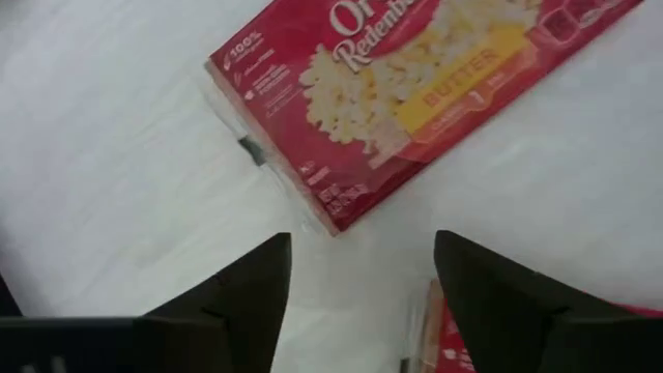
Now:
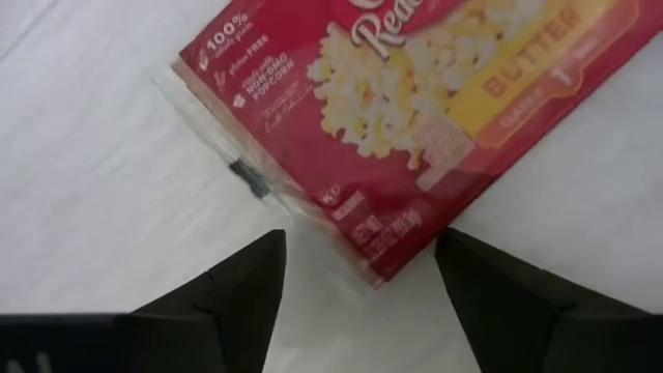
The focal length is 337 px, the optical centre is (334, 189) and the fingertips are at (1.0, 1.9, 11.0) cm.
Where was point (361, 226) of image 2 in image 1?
[326, 190]
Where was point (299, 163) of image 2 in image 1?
[288, 143]
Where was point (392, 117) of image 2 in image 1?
[355, 115]
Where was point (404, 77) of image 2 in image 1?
[367, 87]
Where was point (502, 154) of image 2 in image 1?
[430, 148]
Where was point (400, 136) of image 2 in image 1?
[360, 129]
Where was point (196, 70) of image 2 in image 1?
[221, 70]
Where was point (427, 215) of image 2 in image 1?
[372, 186]
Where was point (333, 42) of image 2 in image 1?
[319, 58]
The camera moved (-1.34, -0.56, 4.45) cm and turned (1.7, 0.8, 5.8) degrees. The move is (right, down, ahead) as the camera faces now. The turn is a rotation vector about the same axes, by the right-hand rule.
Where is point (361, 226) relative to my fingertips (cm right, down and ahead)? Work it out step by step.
Match in image 1: (326, 190)
Lens distortion: small
With the camera's turn undone = (326, 190) rotated by (-1.7, -0.8, -5.8) degrees = (322, 201)
Parallax in x = 322 - 361 = -39 px
Pixels from centre = 322 - 334 = -12 px
Depth = (focal length × move right - pixels from centre × move ahead) / parallax = (337 × (-1.34) - (-12) × 4.45) / (-39) = (-451.58 - (-53.4)) / (-39) = -398.18 / (-39) = 10.2 cm
Right of the camera = (x - centre x) × depth / focal length = (361 - 334) × 10.2 / 337 = 0.8 cm
Down from the camera = (y - centre y) × depth / focal length = (226 - 189) × 10.2 / 337 = 1.1 cm
Offset = (right, down, depth) - fingertips = (0.8, 1.1, 10.2) - (1.0, 1.9, 11.0) = (-0.2, -0.8, -0.8) cm
Between the fingers? maybe
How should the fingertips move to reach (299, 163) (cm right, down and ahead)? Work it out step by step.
Match in image 1: (288, 143)
Lens distortion: small
With the camera's turn undone = (288, 143) rotated by (-1.7, -0.8, -5.8) degrees = (279, 158)
Parallax in x = 279 - 299 = -20 px
Pixels from centre = 279 - 334 = -55 px
Depth = (focal length × move right - pixels from centre × move ahead) / parallax = (337 × (-1.34) - (-55) × 4.45) / (-20) = (-451.58 - (-244.75)) / (-20) = -206.83 / (-20) = 10.3 cm
Right of the camera = (x - centre x) × depth / focal length = (299 - 334) × 10.3 / 337 = -1.1 cm
Down from the camera = (y - centre y) × depth / focal length = (163 - 189) × 10.3 / 337 = -0.8 cm
Offset = (right, down, depth) - fingertips = (-1.1, -0.8, 10.3) - (1.0, 1.9, 11.0) = (-2.1, -2.7, -0.7) cm
Between the fingers? no
